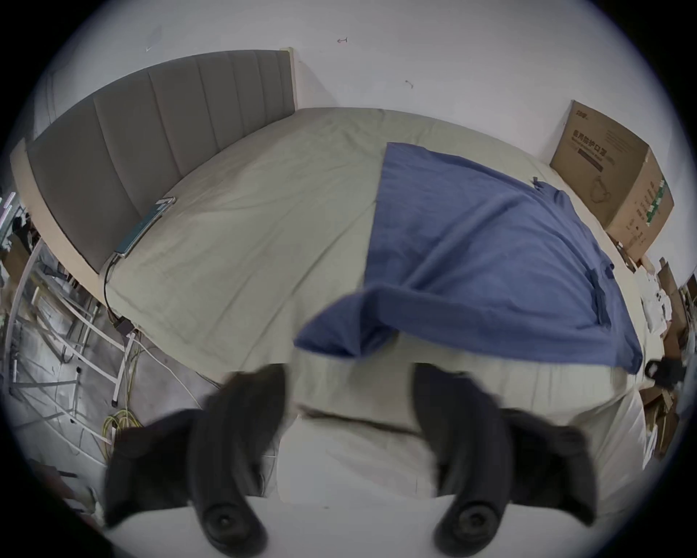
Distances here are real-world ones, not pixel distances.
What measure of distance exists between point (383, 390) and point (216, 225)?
294 millimetres

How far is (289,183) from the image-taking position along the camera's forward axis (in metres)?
0.31

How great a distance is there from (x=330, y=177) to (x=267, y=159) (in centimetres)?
19.1

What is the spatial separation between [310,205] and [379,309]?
0.18 metres

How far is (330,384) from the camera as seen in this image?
0.14 m

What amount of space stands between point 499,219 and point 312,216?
0.30 meters

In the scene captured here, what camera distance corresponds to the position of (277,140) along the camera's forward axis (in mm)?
474

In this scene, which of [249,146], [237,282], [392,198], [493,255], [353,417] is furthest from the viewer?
[249,146]

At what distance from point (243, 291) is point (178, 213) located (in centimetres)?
26.8

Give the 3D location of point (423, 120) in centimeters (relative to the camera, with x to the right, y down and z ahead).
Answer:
(33.2, -71.2, 70.0)

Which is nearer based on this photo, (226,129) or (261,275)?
(261,275)

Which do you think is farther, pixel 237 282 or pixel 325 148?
pixel 325 148

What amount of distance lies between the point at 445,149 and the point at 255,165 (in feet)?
1.61

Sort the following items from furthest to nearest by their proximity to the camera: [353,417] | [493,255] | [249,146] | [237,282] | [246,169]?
1. [249,146]
2. [246,169]
3. [493,255]
4. [237,282]
5. [353,417]

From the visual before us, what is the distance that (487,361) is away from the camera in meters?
0.15

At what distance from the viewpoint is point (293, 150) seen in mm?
414

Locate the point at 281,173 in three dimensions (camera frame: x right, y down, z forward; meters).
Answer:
(-0.125, -0.197, 0.337)

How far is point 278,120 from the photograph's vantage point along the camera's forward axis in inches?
27.62

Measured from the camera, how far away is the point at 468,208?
0.29m

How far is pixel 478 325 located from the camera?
0.15 m

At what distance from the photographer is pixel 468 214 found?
10.93 inches

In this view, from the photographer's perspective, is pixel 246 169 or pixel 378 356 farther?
pixel 246 169

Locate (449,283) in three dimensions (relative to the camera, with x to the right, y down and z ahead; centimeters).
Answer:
(10.3, 0.4, 19.5)
